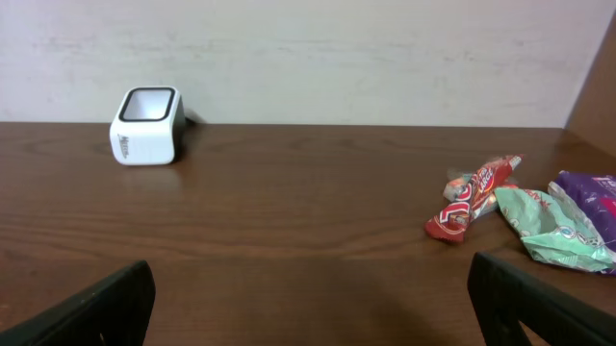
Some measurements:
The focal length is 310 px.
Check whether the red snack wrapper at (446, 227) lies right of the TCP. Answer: yes
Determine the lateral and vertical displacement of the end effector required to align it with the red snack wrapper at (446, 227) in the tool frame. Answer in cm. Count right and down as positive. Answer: +15, +12
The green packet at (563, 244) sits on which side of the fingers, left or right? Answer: right
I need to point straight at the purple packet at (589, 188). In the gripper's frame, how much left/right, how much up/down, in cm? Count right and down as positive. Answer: +32, +9
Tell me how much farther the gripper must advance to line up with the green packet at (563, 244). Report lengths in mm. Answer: 172
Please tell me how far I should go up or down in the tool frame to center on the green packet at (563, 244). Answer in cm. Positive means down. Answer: +12
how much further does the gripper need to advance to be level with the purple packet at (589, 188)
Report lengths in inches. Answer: 10
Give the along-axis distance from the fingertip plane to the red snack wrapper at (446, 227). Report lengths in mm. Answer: 209
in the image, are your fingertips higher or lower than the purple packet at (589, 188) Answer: lower
